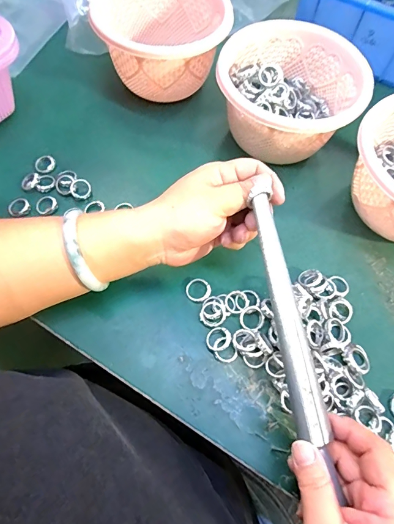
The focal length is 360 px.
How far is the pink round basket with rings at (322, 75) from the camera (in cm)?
38.9
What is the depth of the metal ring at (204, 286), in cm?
33.3
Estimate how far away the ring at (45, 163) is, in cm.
38.6
